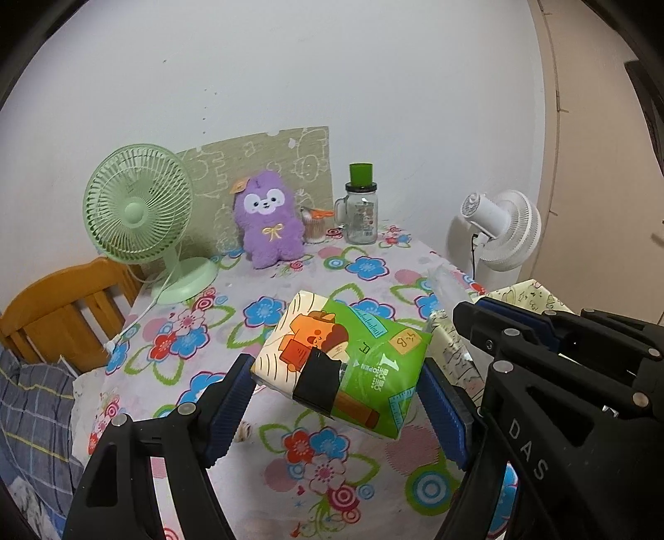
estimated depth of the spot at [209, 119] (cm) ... 44
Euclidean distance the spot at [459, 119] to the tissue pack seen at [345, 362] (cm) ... 89
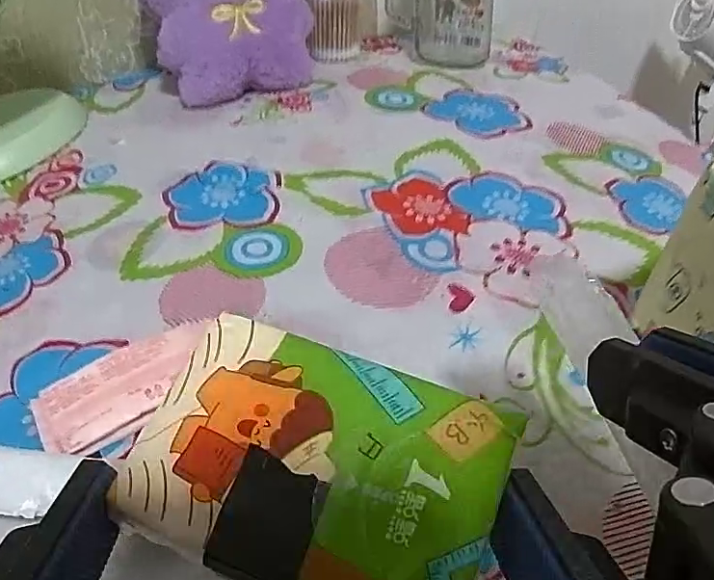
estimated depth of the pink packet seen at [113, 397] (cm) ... 23
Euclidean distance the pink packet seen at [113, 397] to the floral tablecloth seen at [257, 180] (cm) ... 19
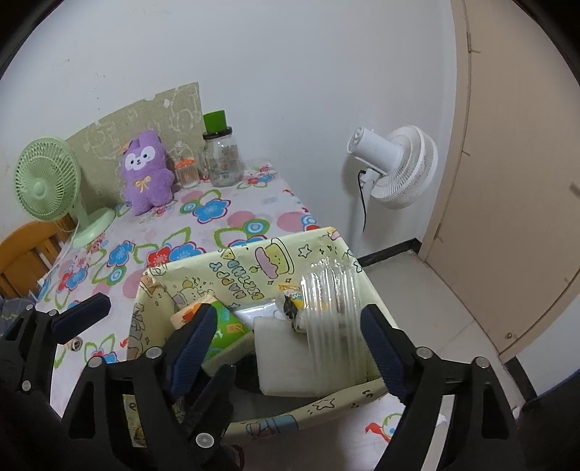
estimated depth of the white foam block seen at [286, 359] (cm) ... 15
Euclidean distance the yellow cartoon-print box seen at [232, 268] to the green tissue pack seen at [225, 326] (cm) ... 6
